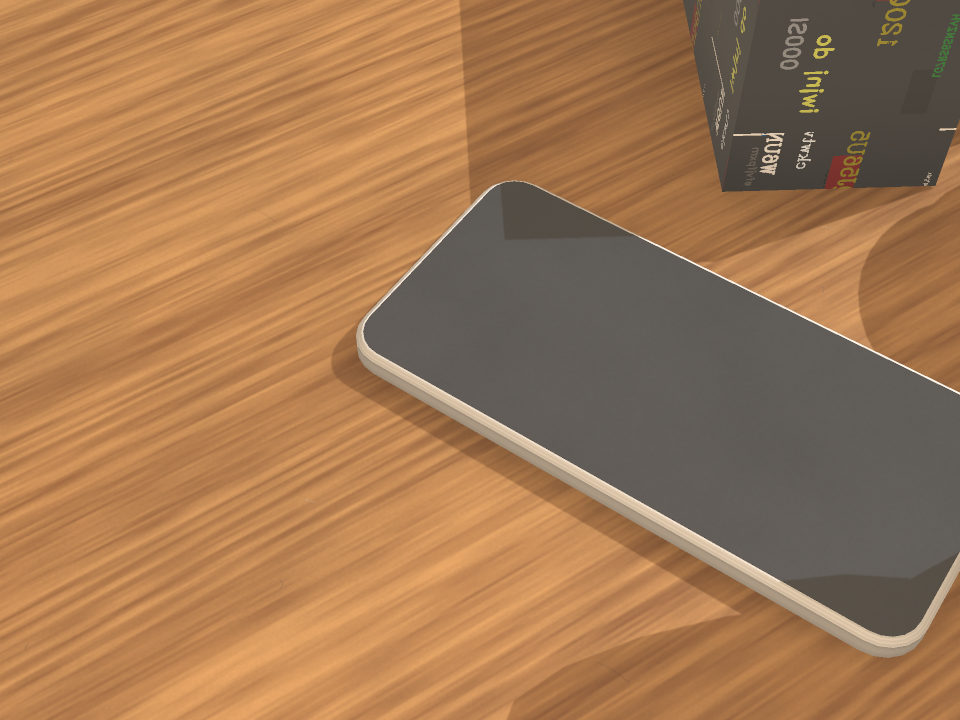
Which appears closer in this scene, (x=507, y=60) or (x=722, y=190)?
(x=722, y=190)

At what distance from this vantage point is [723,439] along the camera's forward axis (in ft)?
1.160

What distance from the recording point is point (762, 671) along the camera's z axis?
32.5 centimetres

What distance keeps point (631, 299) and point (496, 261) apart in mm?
38

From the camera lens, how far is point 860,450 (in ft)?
1.154

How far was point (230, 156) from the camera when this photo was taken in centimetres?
42.5

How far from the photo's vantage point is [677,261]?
389mm

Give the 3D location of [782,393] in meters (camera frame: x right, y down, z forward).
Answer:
(0.076, 0.008, 0.362)

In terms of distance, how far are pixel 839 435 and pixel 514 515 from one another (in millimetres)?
83

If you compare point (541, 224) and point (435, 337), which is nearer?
point (435, 337)

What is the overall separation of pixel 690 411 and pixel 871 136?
10.3 cm

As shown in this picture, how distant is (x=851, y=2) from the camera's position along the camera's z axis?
36.3cm

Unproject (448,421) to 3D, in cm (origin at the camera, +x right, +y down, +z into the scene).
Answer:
(-0.8, 1.6, 36.7)

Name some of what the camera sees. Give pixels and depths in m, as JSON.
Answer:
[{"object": "phone", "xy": [687, 409], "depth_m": 0.359}]

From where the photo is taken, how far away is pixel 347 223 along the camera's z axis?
0.408m

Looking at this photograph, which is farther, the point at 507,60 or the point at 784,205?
the point at 507,60

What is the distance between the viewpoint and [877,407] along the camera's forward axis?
1.180 ft

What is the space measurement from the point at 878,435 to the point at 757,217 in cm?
8.4
